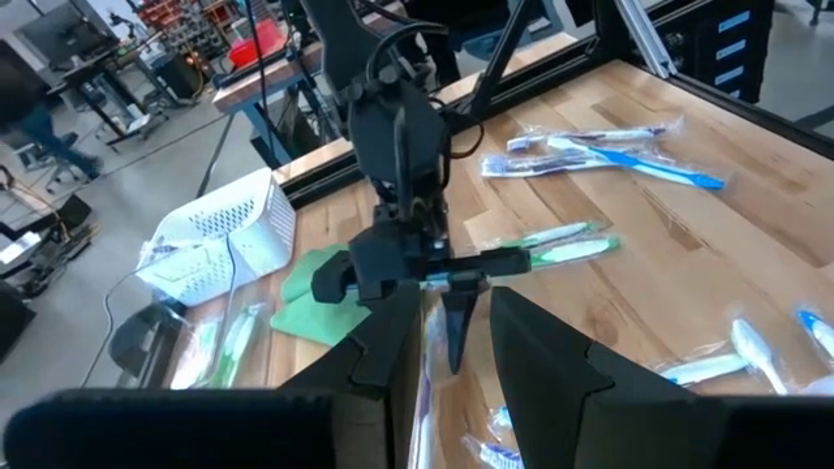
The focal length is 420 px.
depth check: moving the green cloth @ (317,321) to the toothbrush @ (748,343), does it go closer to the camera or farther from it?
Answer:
Closer
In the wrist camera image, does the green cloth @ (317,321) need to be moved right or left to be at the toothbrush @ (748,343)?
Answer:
Right
